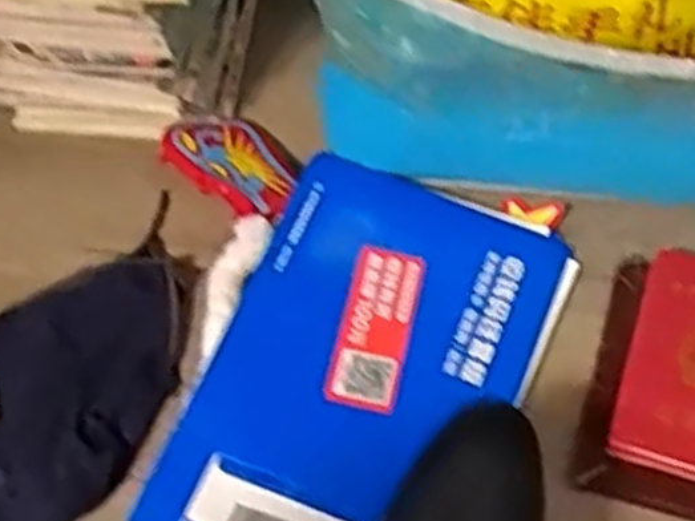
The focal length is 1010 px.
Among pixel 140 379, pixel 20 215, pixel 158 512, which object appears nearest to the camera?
pixel 158 512

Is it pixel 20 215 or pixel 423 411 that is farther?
pixel 20 215

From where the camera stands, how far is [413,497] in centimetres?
49.9

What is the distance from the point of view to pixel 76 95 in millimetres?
663

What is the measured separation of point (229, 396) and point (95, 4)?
0.235 metres

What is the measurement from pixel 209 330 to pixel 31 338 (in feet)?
0.374

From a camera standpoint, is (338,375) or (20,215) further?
(20,215)

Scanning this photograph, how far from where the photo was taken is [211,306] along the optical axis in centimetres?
63.0

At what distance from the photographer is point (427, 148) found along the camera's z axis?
622 mm

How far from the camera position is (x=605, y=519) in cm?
57.6

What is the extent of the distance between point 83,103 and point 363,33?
0.227 metres

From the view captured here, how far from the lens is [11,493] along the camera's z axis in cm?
60.8

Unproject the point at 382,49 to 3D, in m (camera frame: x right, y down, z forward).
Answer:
(0.018, -0.111, 0.533)

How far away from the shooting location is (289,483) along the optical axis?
58.0cm

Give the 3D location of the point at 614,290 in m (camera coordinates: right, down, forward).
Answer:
(0.167, 0.019, 0.621)

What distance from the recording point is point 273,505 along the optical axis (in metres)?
0.572

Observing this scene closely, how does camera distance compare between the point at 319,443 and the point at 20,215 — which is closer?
the point at 319,443

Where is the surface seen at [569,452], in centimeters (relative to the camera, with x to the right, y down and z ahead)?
(13.0, 11.3, 58.9)

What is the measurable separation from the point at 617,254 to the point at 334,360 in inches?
7.51

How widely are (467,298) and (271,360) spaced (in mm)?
123

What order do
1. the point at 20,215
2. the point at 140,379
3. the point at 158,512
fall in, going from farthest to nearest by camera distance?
the point at 20,215
the point at 140,379
the point at 158,512

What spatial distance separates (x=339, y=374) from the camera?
1.974ft

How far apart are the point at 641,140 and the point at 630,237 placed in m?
0.086
